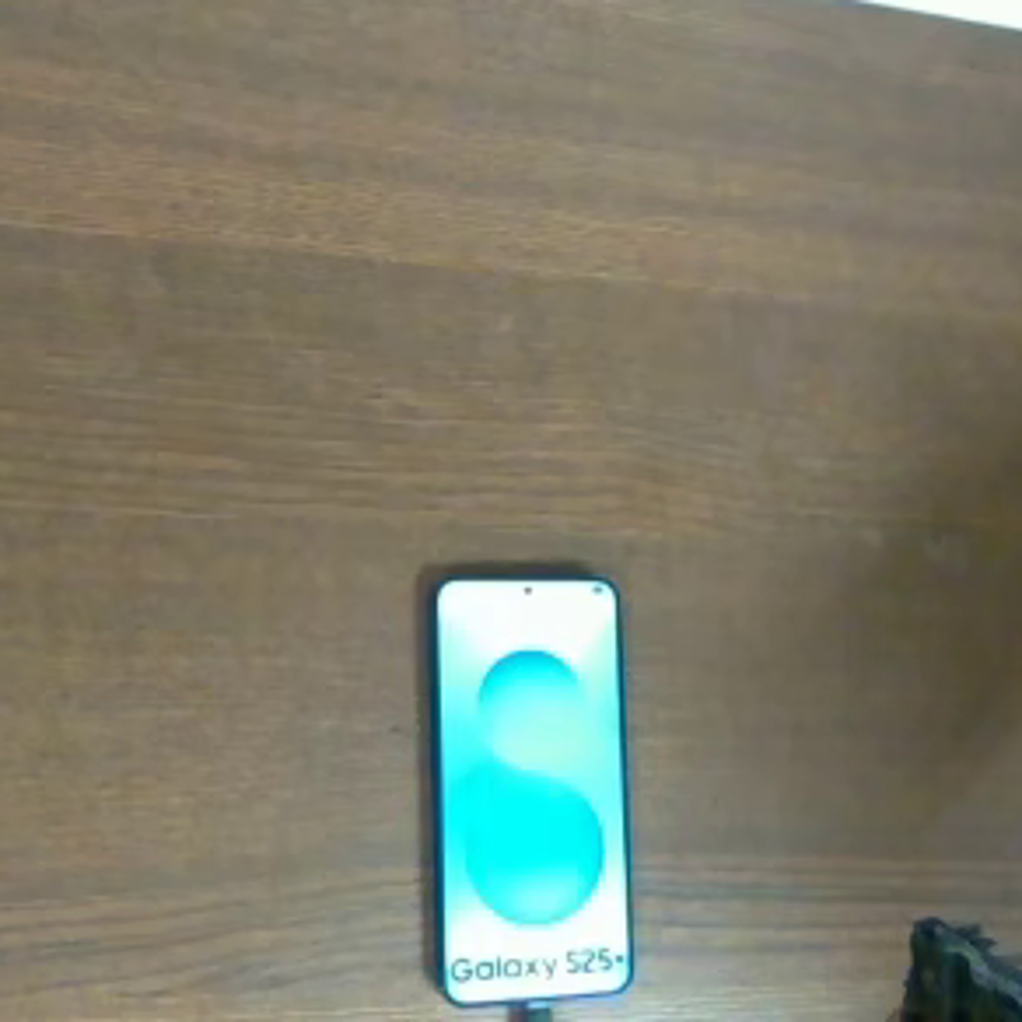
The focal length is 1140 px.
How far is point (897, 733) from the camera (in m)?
0.479
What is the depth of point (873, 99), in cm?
51.3
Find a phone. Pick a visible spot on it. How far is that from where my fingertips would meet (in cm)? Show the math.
Where the fingertips would meet: at (372, 992), depth ≈ 9.5 cm
Phone: at (533, 750), depth ≈ 42.9 cm
Forward = object depth − fingertip depth = 42.9 − 9.5 = 33.4 cm
Right of the fingertips ≈ 5.7 cm
Down from the fingertips ≈ 2.7 cm
Total distance = √(forward² + right² + down²) = √(33.4² + 5.7² + 2.7²) = 34.0 cm
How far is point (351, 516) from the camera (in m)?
0.432
